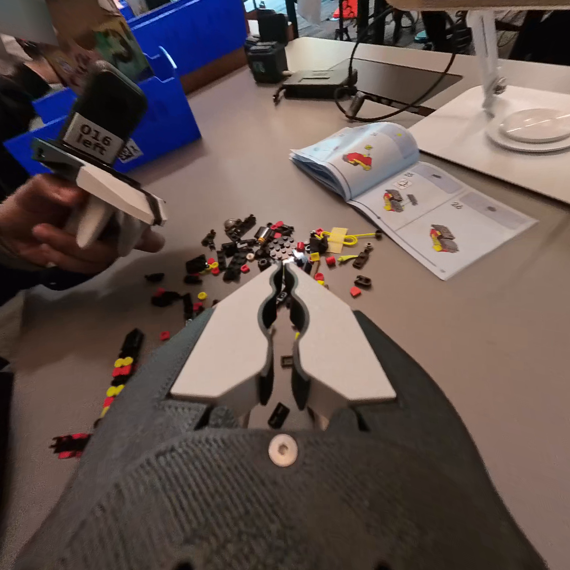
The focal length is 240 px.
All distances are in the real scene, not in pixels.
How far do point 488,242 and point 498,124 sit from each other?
17.5 cm

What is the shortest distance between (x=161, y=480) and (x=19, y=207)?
0.272m

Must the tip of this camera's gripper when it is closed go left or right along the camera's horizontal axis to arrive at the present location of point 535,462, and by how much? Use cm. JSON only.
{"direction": "right", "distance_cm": 13.8}

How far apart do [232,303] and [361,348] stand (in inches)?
2.06

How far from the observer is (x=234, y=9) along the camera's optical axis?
0.577 m

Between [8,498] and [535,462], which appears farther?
[8,498]

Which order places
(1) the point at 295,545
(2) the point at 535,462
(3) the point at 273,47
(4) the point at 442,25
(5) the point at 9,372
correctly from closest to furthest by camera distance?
(1) the point at 295,545 < (2) the point at 535,462 < (5) the point at 9,372 < (3) the point at 273,47 < (4) the point at 442,25

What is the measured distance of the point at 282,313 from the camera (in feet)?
0.712

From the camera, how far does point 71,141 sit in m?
0.225

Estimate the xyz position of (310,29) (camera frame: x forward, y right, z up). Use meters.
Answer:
(2.910, 0.316, 3.105)

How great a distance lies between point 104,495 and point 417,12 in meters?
3.723

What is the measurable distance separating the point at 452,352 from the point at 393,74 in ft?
1.597

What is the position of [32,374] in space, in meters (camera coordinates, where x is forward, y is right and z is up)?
(0.242, -0.256, -0.090)

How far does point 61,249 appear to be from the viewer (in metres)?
0.206

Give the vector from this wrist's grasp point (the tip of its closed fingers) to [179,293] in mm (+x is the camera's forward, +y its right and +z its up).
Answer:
(104, -114, -24)

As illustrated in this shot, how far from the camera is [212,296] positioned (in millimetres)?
246

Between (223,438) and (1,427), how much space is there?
0.983ft

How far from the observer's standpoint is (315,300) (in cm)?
10.0

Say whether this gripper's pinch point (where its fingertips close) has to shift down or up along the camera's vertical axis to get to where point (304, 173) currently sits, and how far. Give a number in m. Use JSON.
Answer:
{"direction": "up", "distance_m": 0.135}

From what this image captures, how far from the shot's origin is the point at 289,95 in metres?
0.461

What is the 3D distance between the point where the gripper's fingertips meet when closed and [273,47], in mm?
571

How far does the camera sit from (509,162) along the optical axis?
0.246 meters

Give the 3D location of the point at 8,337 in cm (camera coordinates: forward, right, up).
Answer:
(28.4, -32.9, -6.2)

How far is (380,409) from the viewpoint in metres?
0.061

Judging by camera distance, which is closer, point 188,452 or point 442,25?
point 188,452

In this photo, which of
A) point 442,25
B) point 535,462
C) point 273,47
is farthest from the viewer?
point 442,25

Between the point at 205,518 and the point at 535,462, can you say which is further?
the point at 535,462
